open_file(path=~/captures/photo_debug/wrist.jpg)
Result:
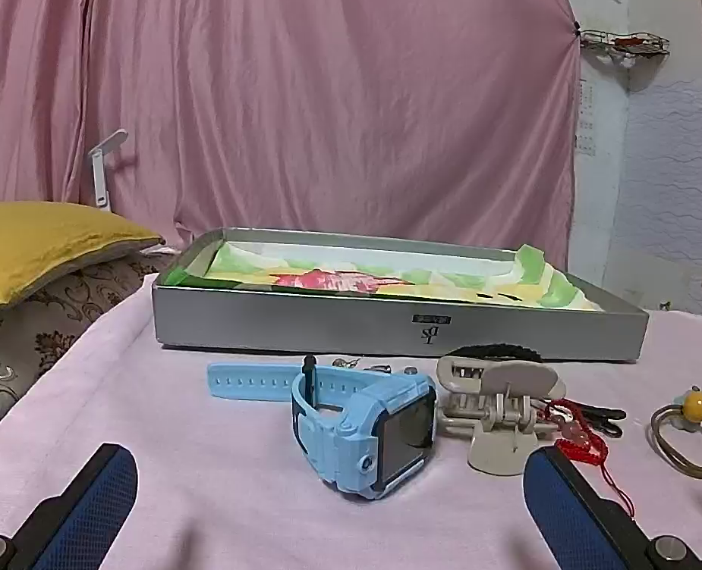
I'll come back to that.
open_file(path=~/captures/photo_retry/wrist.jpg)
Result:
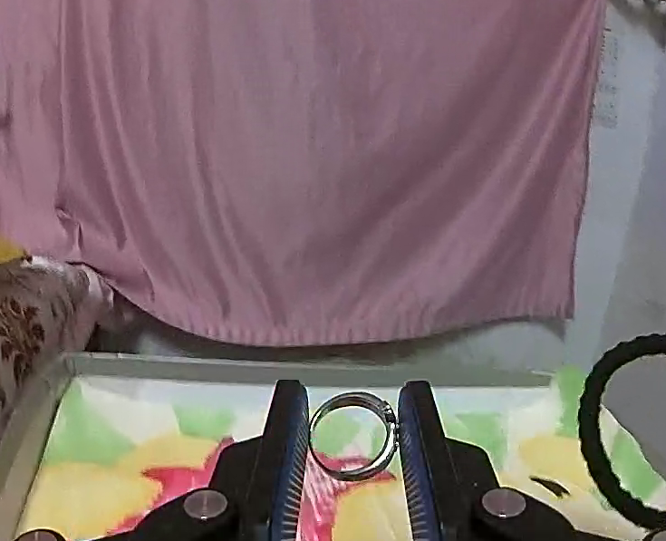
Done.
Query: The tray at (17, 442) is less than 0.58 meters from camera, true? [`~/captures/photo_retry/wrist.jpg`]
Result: Yes.
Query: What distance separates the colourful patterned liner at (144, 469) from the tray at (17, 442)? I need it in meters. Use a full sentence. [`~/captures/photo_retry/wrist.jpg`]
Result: The distance separating the colourful patterned liner at (144, 469) and the tray at (17, 442) is roughly 0.07 meters.
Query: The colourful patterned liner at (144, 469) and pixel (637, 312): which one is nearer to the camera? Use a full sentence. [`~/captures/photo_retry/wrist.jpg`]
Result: Of the colourful patterned liner at (144, 469) and pixel (637, 312), the one in front from the camera's view is the colourful patterned liner at (144, 469).
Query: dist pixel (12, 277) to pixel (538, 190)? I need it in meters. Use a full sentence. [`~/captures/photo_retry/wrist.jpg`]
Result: The direct distance between pixel (12, 277) and pixel (538, 190) works out to 1.19 meters.
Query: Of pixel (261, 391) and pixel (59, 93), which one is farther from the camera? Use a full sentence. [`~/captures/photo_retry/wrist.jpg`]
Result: Ranking pixel (59, 93) and pixel (261, 391) by depth, the farther comes out as pixel (59, 93).
